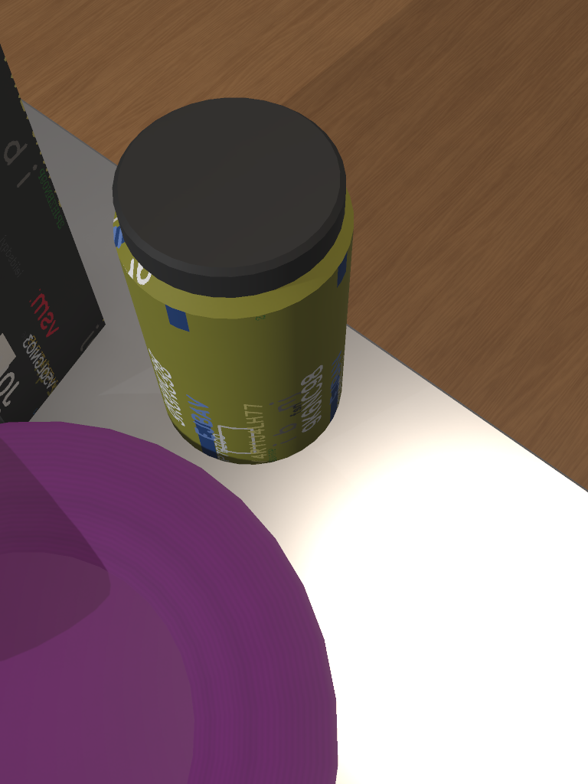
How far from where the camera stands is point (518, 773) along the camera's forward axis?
0.324m

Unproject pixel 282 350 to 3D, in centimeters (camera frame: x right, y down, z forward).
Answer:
(-0.4, -1.4, 30.0)

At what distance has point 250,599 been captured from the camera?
13.47 inches

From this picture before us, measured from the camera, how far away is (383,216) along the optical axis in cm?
134.0

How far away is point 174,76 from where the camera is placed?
1.492m

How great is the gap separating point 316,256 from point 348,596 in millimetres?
152

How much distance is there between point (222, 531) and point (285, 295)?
119 millimetres

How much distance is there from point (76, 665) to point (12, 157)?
0.194 m

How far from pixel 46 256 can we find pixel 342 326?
124 millimetres

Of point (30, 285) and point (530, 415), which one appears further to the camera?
point (530, 415)

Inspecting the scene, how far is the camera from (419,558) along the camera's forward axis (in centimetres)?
36.3

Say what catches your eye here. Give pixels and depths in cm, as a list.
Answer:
- jar (239,272): 26.2 cm

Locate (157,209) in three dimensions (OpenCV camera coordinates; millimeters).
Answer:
(-43, -57, 273)

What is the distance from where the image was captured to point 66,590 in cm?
35.5

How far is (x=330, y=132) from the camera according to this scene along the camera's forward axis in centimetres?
142.5

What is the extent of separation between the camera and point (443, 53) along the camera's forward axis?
151.0 cm

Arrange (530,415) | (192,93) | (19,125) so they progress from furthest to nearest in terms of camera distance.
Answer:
(192,93)
(530,415)
(19,125)

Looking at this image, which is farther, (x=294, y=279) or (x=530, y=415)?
(x=530, y=415)
